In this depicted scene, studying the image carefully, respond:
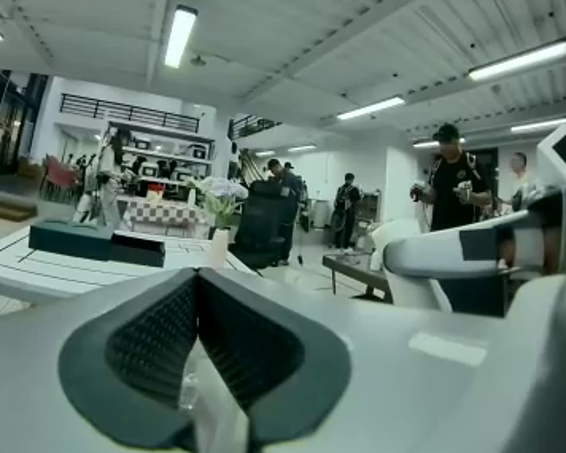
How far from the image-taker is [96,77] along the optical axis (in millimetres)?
2796

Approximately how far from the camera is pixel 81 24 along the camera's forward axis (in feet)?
5.116

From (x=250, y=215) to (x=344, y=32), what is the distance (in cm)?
229.0

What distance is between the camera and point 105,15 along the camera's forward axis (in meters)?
1.516

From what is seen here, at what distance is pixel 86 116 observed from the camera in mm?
3441

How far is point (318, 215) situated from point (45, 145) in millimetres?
6345

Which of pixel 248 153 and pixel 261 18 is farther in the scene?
pixel 248 153

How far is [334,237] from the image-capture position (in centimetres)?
581.6

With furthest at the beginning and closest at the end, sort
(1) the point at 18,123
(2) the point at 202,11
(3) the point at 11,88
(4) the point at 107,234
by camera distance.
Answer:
(1) the point at 18,123, (3) the point at 11,88, (2) the point at 202,11, (4) the point at 107,234

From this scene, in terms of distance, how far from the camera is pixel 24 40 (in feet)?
4.375

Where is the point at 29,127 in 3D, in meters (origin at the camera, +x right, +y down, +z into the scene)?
(-5.275, -1.783, 2.903)

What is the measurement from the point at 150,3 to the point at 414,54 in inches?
131.20

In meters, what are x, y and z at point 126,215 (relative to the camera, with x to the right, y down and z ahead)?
(-1.559, -0.040, 2.114)

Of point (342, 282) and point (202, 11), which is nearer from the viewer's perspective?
point (202, 11)

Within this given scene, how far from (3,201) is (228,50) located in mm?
4568

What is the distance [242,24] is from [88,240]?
110.19 inches

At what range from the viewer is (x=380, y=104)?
11.164 ft

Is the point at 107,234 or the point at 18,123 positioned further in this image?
the point at 18,123

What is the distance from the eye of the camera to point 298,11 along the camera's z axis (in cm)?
192.7

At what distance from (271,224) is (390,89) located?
3183 mm

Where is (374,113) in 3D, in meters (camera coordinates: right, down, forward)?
(1.877, -2.042, 4.427)

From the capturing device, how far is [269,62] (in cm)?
298.2

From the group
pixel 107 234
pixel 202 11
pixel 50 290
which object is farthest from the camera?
pixel 202 11
